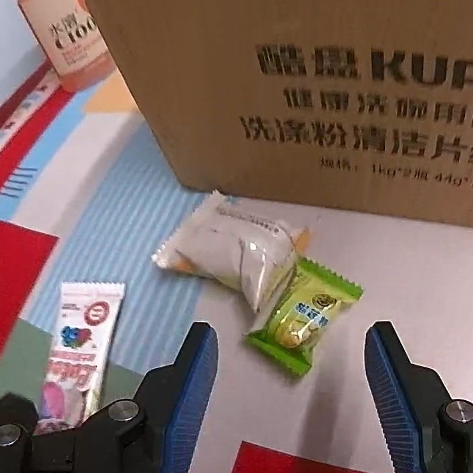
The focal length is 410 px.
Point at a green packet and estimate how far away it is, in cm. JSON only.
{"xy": [316, 296], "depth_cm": 16.3}
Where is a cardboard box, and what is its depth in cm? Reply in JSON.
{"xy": [449, 34], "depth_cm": 10.3}
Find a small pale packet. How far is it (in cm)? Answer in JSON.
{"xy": [223, 242], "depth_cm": 16.7}
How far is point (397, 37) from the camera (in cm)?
11.0
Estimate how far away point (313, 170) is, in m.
0.176
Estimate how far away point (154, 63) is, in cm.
14.5
